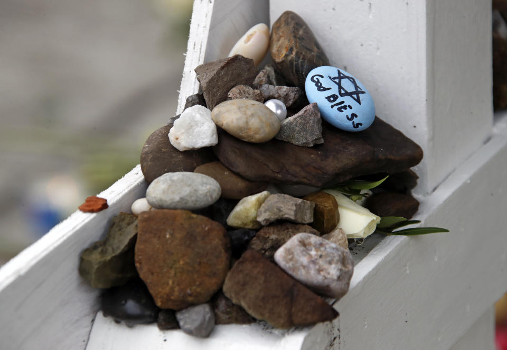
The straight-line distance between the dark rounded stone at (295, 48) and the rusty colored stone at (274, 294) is 187 mm.
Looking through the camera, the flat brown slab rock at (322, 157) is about 505 mm away.
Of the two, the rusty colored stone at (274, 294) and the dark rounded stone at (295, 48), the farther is the dark rounded stone.
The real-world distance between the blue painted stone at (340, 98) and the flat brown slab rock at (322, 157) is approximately 40 mm.
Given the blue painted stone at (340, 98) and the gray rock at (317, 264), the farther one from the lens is the blue painted stone.
